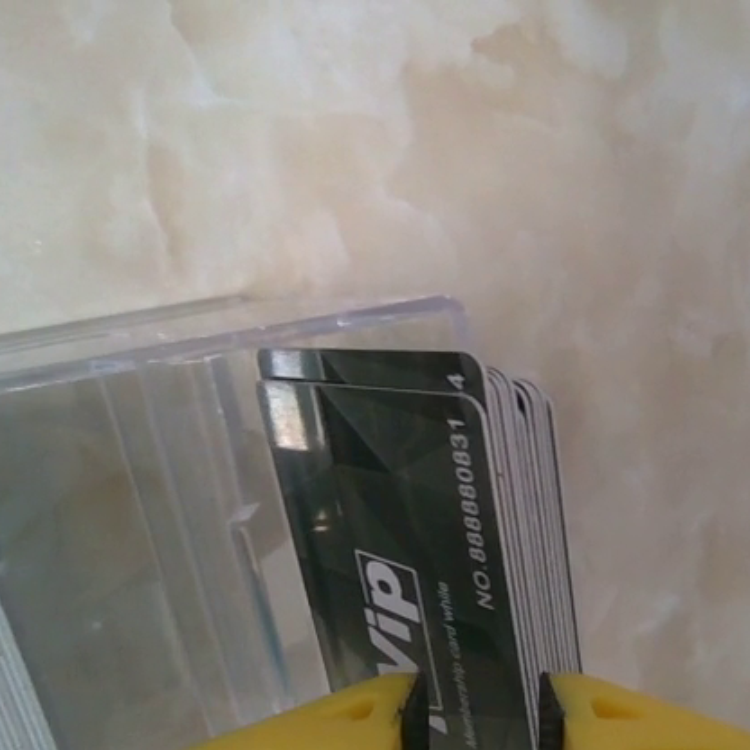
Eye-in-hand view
Q1. How far forward is the dark VIP card at [410, 541], measured from the fingertips along where the gripper points? Reply in plain English.
A1. 16 millimeters more.

Q2. What translation, sideways and vertical only, points the jaws at the dark VIP card at [410, 541]? Reply in plain English.
A2. 11 millimeters left and 15 millimeters up, then it's aligned.

